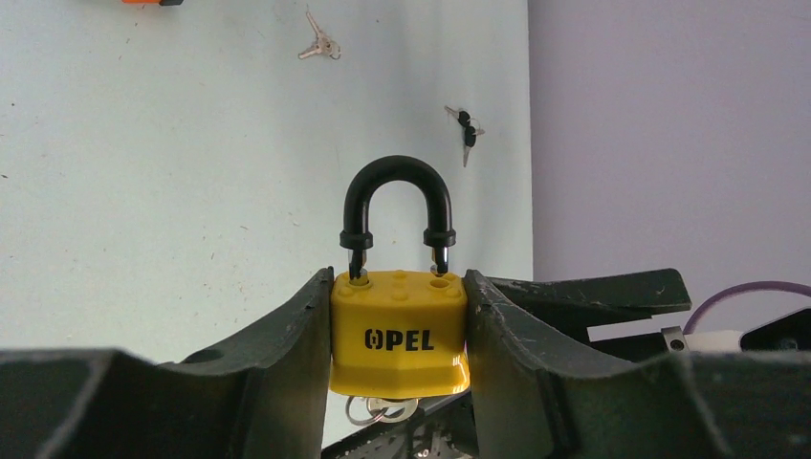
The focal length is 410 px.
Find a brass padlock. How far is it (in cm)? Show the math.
Position in the image: (395, 308)
Opposite edges: (399, 156), (399, 399)
Size in pixels = 399 - 156 = 243 px
Actual size ≈ 7.6 cm
Depth = focal length × actual size / size in pixels = 410 × 7.6 / 243 = 12.8 cm
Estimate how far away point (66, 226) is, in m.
0.28
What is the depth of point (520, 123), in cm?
73.6
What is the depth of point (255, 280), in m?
0.38
